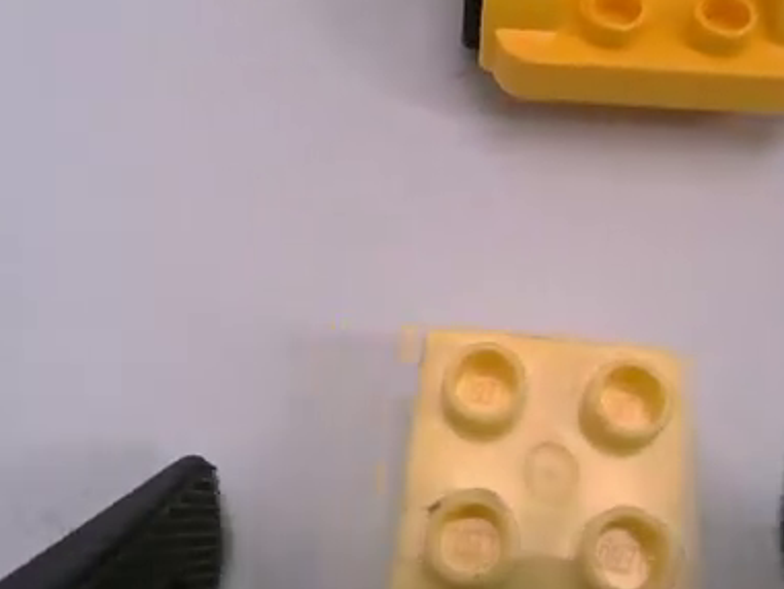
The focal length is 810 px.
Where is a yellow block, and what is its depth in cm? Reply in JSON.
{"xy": [546, 567], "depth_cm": 8.3}
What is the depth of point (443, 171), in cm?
13.0
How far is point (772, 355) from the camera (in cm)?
11.8
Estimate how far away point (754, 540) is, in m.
0.106
